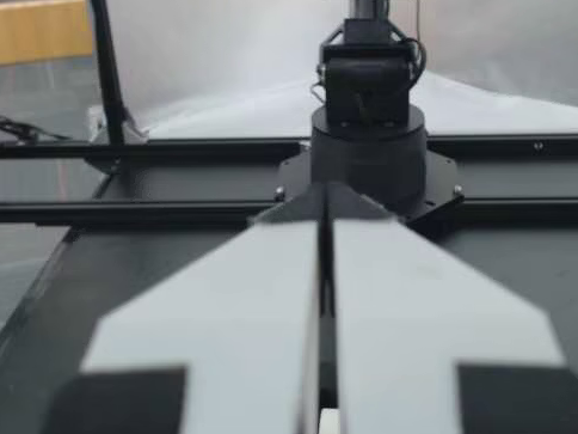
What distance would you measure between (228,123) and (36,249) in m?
1.105

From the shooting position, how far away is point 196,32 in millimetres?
1103

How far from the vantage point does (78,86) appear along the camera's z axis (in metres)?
2.827

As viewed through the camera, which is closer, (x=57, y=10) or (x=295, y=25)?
(x=295, y=25)

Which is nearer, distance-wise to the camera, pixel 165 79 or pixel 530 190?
pixel 530 190

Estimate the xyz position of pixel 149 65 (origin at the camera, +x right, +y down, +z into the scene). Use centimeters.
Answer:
(-19.8, -21.6, 109.0)

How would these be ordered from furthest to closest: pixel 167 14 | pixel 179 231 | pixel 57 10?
1. pixel 57 10
2. pixel 167 14
3. pixel 179 231

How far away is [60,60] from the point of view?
312.9cm

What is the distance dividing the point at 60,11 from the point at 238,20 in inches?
85.39

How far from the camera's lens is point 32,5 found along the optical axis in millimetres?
3013

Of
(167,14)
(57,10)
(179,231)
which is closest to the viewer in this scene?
(179,231)

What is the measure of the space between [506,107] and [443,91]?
11.2cm

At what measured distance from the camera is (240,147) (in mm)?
951

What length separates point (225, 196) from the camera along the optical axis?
0.853 metres

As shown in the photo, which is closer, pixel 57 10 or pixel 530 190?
pixel 530 190

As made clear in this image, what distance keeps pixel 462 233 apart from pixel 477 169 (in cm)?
16.2

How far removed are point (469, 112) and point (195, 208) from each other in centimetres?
48.6

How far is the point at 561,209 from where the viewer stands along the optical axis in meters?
0.770

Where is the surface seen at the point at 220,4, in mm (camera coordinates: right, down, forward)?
(-99, -307, 1099)

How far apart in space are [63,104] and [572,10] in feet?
6.494

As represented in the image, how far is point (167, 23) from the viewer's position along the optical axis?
1080 millimetres

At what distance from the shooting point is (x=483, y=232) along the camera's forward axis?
29.73 inches

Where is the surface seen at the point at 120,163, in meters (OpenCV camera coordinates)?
(-0.209, -0.067, 0.951)
